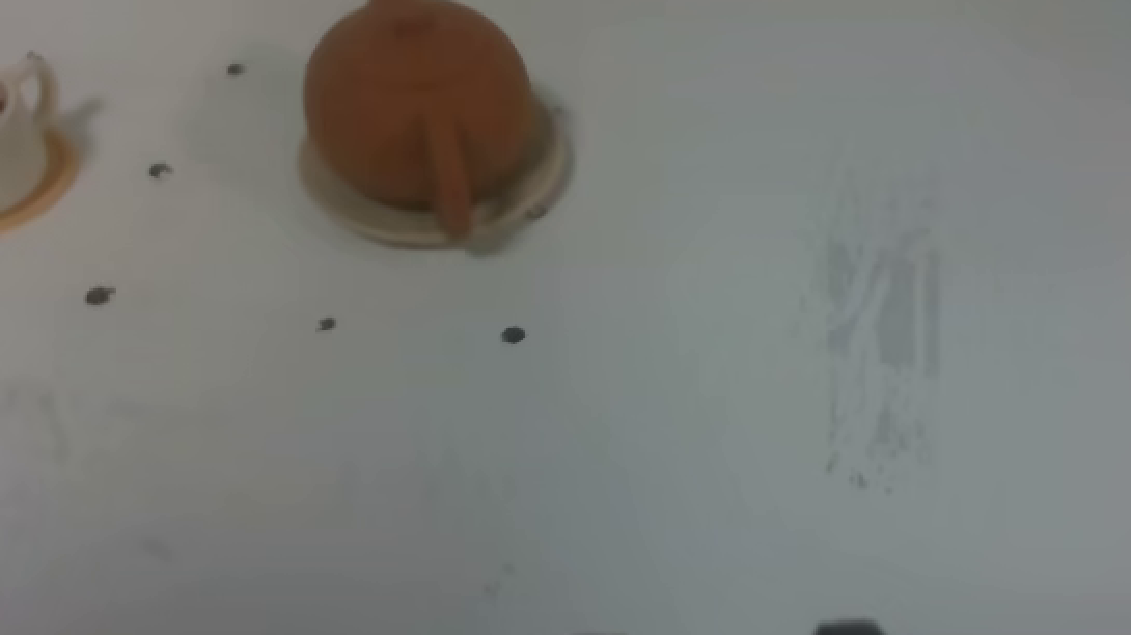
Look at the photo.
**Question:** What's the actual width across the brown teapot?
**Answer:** Roughly 8.7 centimetres.

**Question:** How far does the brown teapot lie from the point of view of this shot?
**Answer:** Looks like 46.7 centimetres.

